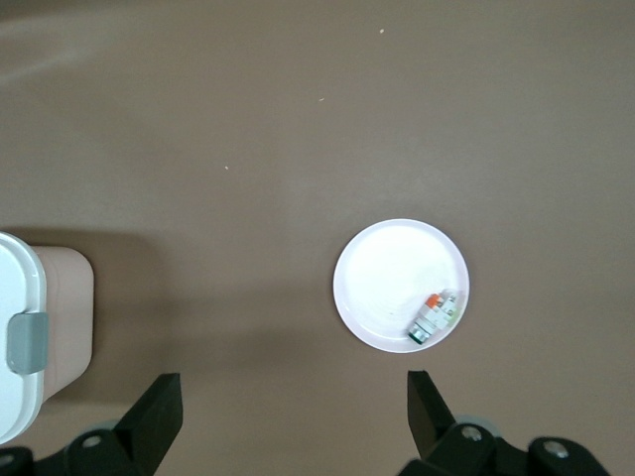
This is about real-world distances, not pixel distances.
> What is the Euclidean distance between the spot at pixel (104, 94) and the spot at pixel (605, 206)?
about 0.736 m
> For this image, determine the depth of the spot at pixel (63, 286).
about 0.479 m
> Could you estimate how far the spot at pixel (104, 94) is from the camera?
about 0.562 m
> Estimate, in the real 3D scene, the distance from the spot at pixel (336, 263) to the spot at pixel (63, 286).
about 0.354 m
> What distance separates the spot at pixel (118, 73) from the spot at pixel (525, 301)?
about 0.674 m
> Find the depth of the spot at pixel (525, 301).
about 0.536 m
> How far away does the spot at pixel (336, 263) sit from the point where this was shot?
about 0.549 m
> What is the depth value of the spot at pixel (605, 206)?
about 0.529 m
